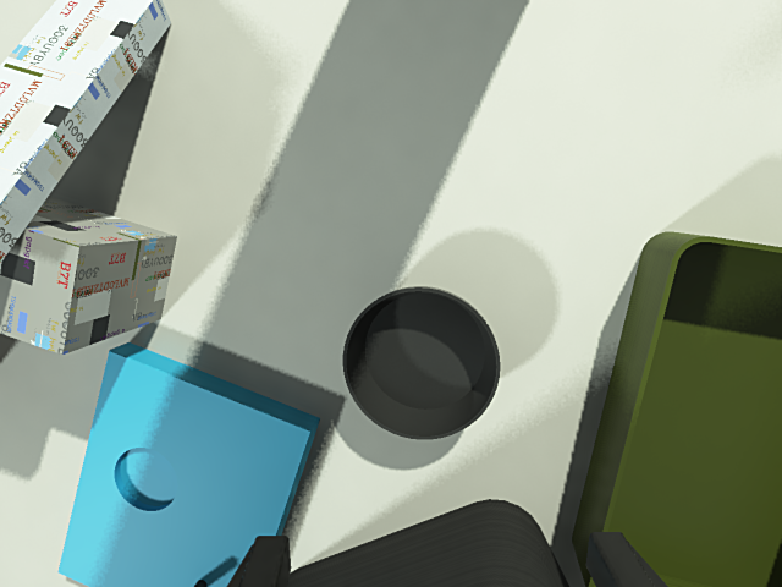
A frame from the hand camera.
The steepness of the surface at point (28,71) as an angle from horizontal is 34 degrees.
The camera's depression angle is 77 degrees.
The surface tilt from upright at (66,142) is 0 degrees.
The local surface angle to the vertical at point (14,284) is 90 degrees.
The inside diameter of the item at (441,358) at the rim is 2.8 inches.
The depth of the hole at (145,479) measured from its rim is 0.2 inches.
